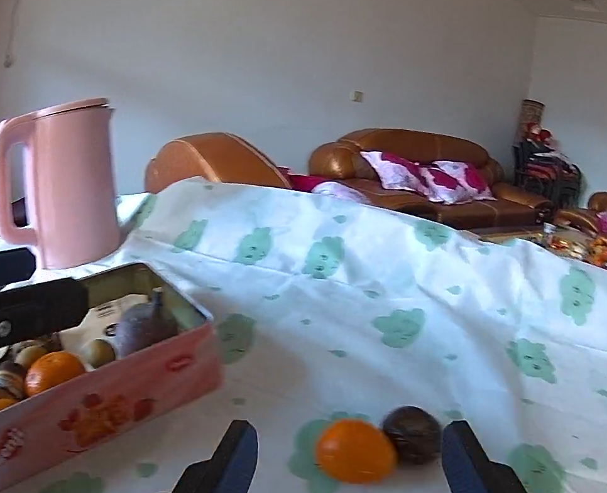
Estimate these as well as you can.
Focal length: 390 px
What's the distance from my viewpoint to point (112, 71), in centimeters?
204 centimeters
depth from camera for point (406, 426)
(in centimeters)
19 centimeters
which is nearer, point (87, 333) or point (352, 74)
Point (87, 333)
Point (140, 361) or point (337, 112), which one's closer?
Point (140, 361)
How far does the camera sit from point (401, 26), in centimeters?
291 centimeters
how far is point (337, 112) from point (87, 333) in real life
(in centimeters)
288 centimeters
